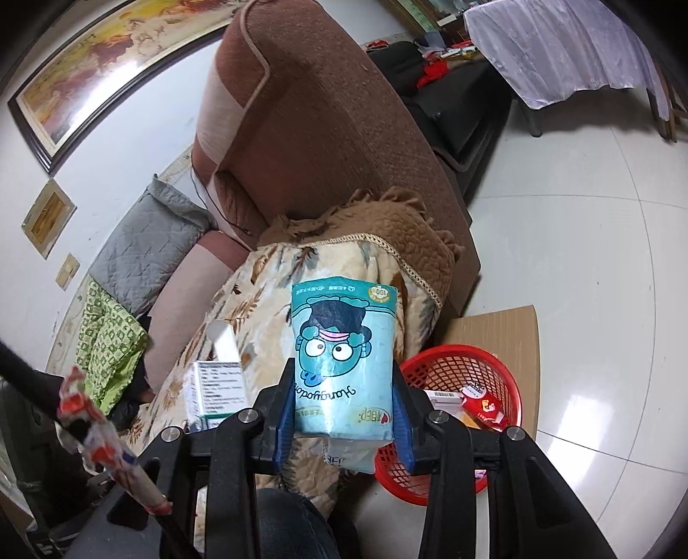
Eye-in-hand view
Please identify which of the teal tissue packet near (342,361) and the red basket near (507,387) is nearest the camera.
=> Going with the teal tissue packet.
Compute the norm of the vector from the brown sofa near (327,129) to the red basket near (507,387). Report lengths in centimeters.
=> Roughly 51.8 cm in a straight line.
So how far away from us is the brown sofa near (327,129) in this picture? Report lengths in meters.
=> The depth is 0.437 m.
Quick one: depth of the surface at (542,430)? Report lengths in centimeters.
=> It's about 37.7 cm away.
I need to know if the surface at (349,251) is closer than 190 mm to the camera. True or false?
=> False.
